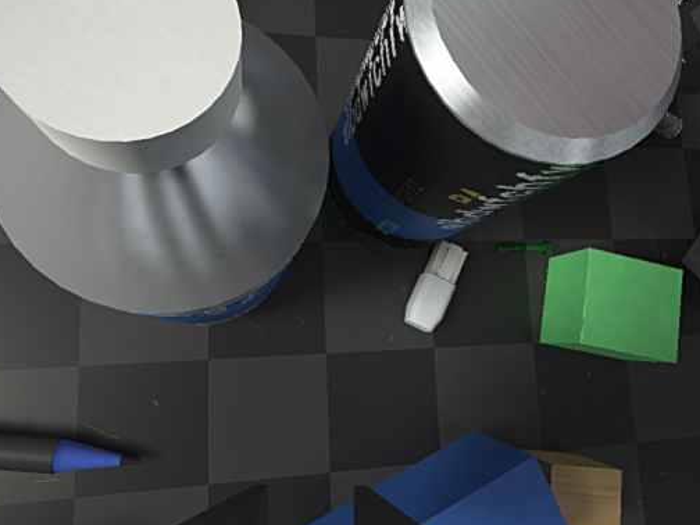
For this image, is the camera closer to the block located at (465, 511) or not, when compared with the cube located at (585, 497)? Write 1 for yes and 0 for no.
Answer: 1
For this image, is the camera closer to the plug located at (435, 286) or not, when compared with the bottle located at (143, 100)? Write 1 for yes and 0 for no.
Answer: 0
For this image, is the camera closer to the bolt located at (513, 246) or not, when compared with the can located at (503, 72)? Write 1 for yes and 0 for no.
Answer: 0
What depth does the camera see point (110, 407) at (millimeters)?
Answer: about 197 mm
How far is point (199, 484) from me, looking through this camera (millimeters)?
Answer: about 199 mm
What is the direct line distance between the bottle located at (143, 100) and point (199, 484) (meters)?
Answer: about 0.170 m
